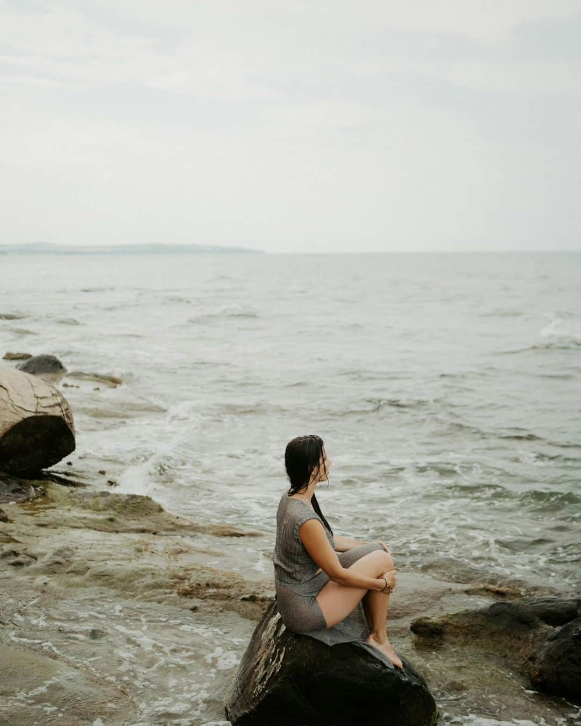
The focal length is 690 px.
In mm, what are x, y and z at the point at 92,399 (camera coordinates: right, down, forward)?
(-4139, 771, 14430)

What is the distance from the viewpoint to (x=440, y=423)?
14.0 m

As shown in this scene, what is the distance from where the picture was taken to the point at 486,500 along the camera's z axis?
959 cm

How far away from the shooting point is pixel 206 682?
4.66 m

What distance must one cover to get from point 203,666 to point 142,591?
48.3 inches

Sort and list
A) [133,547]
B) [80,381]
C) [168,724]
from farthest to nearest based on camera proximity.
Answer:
[80,381] → [133,547] → [168,724]

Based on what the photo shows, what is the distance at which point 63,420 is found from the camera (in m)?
8.23

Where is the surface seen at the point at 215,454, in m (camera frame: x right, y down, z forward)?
(-1.23, 1.51, 11.38)

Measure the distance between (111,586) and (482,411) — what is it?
10.9 metres

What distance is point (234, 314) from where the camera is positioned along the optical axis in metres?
37.9

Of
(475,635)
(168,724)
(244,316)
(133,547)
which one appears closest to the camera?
(168,724)

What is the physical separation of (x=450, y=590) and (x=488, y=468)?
15.6 feet

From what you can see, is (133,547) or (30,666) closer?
(30,666)

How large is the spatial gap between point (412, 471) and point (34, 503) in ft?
18.7

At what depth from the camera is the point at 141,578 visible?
6062mm

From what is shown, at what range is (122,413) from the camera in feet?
44.4

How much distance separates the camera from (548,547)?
7.96 meters

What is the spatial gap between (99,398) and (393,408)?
6.40 meters

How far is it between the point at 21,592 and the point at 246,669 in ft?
7.42

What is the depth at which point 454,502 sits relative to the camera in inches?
372

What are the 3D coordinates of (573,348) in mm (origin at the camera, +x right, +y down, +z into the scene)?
(10638, -536, 25938)

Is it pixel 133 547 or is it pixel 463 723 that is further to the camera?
pixel 133 547

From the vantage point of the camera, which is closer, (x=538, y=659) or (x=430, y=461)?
(x=538, y=659)
